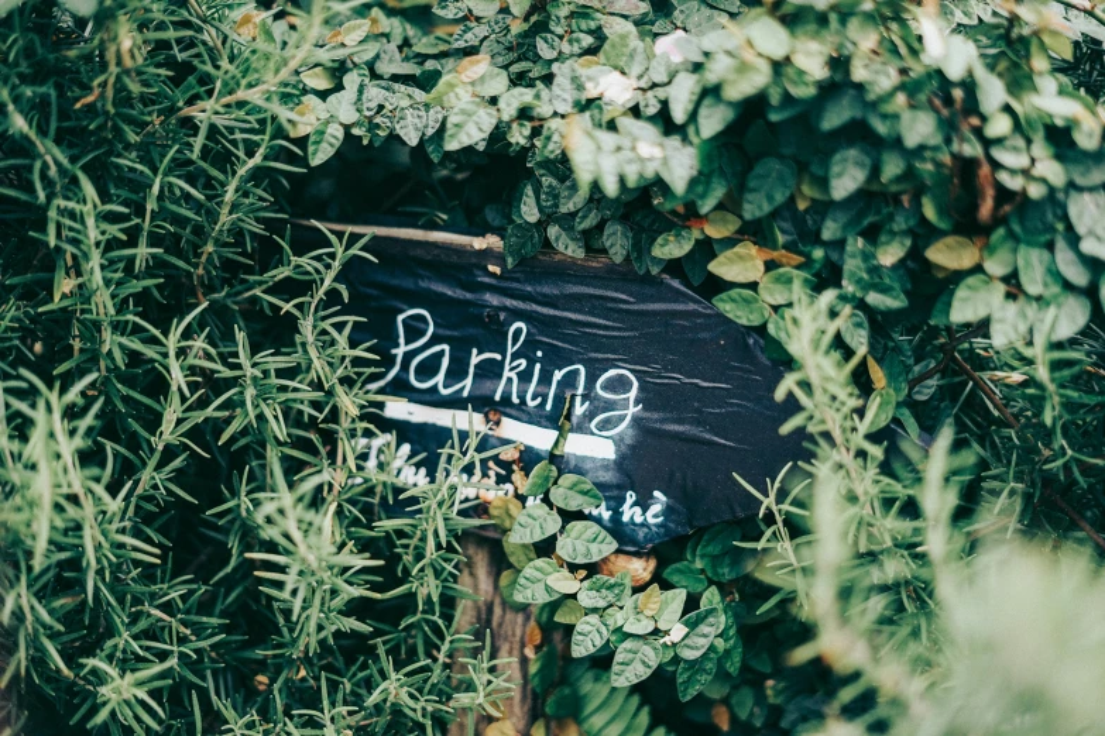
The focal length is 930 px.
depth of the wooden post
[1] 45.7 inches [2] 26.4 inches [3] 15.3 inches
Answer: 2
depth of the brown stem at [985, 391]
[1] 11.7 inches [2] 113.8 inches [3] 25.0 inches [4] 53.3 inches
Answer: 3
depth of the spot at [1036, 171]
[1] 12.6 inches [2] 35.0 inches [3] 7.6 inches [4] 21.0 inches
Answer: 4
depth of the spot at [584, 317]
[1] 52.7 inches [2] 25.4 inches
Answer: 2
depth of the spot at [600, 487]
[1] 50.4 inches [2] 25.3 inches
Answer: 2
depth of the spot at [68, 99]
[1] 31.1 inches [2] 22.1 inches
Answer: 2
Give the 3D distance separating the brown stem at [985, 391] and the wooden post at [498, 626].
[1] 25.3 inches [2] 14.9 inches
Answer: 2
